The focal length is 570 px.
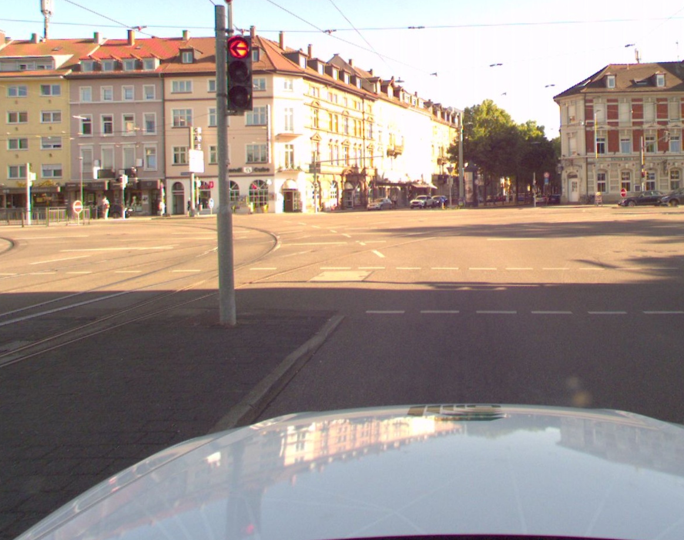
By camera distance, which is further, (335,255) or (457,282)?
(335,255)

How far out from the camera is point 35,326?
725cm

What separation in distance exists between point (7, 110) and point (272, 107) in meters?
27.3

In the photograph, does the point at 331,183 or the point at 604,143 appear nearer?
the point at 604,143

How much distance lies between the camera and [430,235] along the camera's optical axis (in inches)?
711

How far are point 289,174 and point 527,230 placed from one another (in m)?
42.9

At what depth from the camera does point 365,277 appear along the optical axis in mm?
9591

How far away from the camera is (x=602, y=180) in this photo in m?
53.1

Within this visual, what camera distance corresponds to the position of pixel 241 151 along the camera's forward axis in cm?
5987

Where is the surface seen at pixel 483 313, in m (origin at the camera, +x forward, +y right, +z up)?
(7.05, 1.81, -0.54)

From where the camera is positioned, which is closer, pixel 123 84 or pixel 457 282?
pixel 457 282

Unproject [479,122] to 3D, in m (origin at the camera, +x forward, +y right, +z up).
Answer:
(65.42, 16.78, 17.38)

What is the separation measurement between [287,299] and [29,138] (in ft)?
214

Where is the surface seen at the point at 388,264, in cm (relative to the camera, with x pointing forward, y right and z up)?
(1125, 97, 11)

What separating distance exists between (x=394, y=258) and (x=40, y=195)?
61.8 meters

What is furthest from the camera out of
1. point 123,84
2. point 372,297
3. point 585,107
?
point 123,84

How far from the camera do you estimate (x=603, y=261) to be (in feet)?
36.1

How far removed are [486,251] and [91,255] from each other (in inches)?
382

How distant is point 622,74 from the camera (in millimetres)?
53259

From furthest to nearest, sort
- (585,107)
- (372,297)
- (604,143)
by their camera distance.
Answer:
(604,143) > (585,107) > (372,297)

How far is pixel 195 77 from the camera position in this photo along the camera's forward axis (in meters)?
59.9

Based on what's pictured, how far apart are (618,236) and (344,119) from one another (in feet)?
183

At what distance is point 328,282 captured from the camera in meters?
9.35
